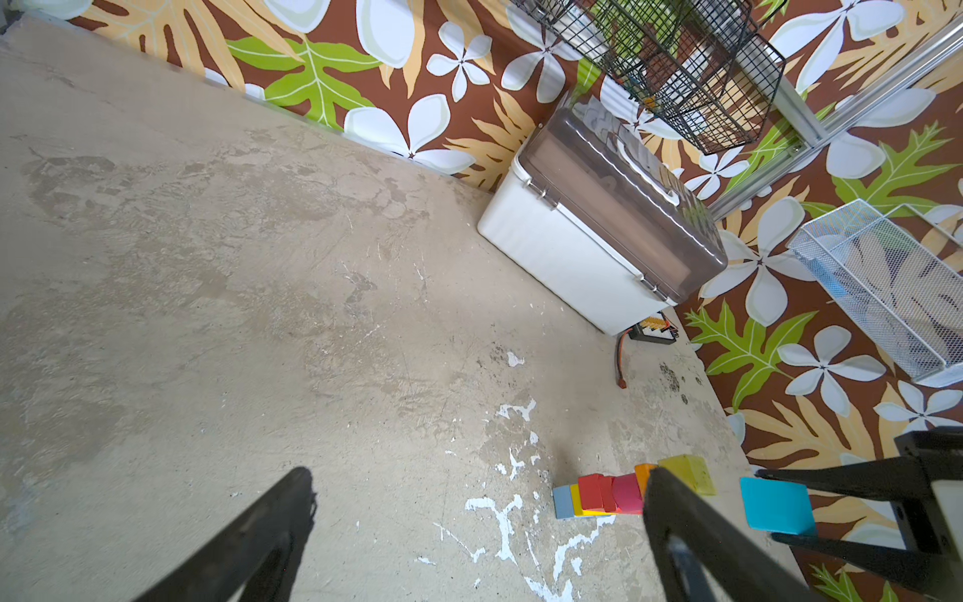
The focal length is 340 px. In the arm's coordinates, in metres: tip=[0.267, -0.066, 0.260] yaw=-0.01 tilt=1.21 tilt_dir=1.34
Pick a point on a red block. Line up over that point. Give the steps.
Red block: at (627, 492)
Going straight down, the gripper lands at: (310, 558)
Gap right in the image ≈ 0.250 m
Gap up in the image ≈ 0.046 m
Image right, in the arm's axes = (cos(yaw), sin(yaw)) = (cos(-0.01), sin(-0.01)) = (1.000, -0.010)
Image up, in the arm's axes = (-sin(yaw), cos(yaw)) = (0.010, 1.000)
Move = gap right × image right + gap up × image up = 0.250 × (1.000, -0.010) + 0.046 × (0.010, 1.000) = (0.250, 0.043) m
New position = tip + move = (0.267, -0.066) + (0.250, 0.043) = (0.517, -0.023) m
Distance to move = √(0.250² + 0.043²) = 0.254 m
Lined up before the move (within 0.02 m)? 0.254 ≥ 0.02, so no
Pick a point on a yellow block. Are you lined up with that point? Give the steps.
Yellow block: at (577, 498)
Going straight down, the gripper lands at: (310, 558)
Gap right in the image ≈ 0.251 m
Gap up in the image ≈ 0.053 m
Image right, in the arm's axes = (cos(yaw), sin(yaw)) = (cos(-0.01), sin(-0.01)) = (1.000, -0.010)
Image up, in the arm's axes = (-sin(yaw), cos(yaw)) = (0.010, 1.000)
Move = gap right × image right + gap up × image up = 0.251 × (1.000, -0.010) + 0.053 × (0.010, 1.000) = (0.252, 0.050) m
New position = tip + move = (0.267, -0.066) + (0.252, 0.050) = (0.519, -0.016) m
Distance to move = √(0.252² + 0.050²) = 0.257 m
Lined up (within 0.02 m)? 0.257 ≥ 0.02, so no
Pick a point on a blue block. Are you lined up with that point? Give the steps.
Blue block: at (777, 504)
Going straight down, the gripper lands at: (310, 558)
Gap right in the image ≈ 0.255 m
Gap up in the image ≈ 0.021 m
Image right, in the arm's axes = (cos(yaw), sin(yaw)) = (cos(-0.01), sin(-0.01)) = (1.000, -0.010)
Image up, in the arm's axes = (-sin(yaw), cos(yaw)) = (0.010, 1.000)
Move = gap right × image right + gap up × image up = 0.255 × (1.000, -0.010) + 0.021 × (0.010, 1.000) = (0.255, 0.018) m
New position = tip + move = (0.267, -0.066) + (0.255, 0.018) = (0.522, -0.048) m
Distance to move = √(0.255² + 0.018²) = 0.256 m
Lined up (within 0.02 m)? 0.256 ≥ 0.02, so no
